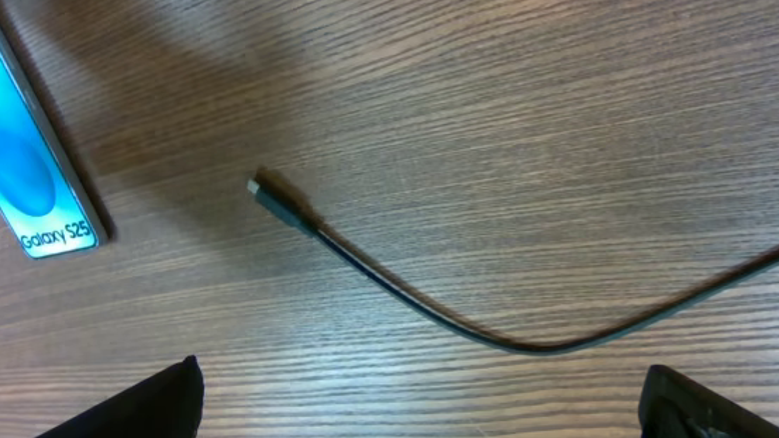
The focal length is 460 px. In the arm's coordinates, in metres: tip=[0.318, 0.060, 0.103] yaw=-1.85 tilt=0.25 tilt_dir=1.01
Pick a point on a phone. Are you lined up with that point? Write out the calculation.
Phone: pixel (23, 166)
Where the gripper would land: (485, 208)
Error right in the picture ≈ -0.256 m
Error up in the picture ≈ 0.005 m
Picture right, in the arm's axes = (cos(yaw), sin(yaw)) = (cos(-1.85), sin(-1.85)) = (-0.276, -0.961)
Picture up, in the arm's axes = (-sin(yaw), cos(yaw)) = (0.961, -0.276)
Move = error right · picture right + error up · picture up = -0.256 · (-0.276, -0.961) + 0.005 · (0.961, -0.276) = (0.075, 0.245) m
Goal = tip + move = (0.318, 0.060) + (0.075, 0.245) = (0.393, 0.305) m
Length of the move = √(0.075² + 0.245²) = 0.256 m
Lined up (within 0.02 m)? 0.256 ≥ 0.02, so no
